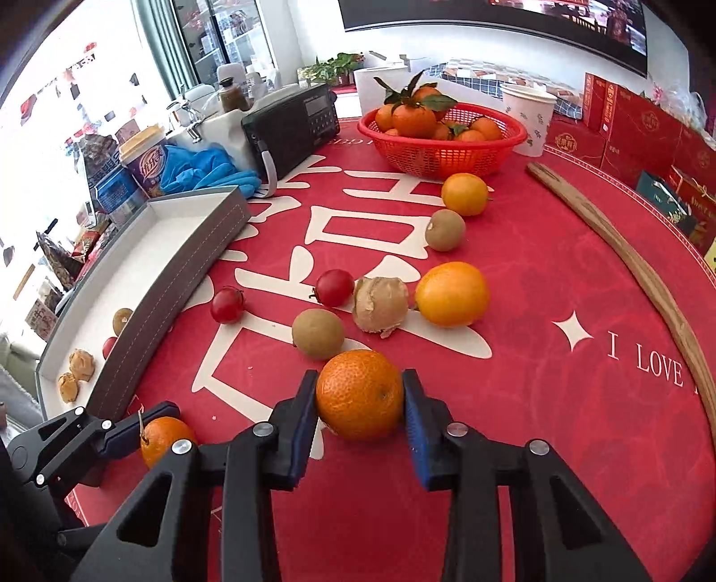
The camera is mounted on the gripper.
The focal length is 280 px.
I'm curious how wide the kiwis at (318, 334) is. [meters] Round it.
0.03 meters
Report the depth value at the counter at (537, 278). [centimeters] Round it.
15 centimeters
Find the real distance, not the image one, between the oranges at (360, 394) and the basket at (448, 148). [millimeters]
186 millimeters
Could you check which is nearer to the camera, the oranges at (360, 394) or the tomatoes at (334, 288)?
the oranges
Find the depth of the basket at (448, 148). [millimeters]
179 millimeters
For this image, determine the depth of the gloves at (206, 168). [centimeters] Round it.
27 centimeters
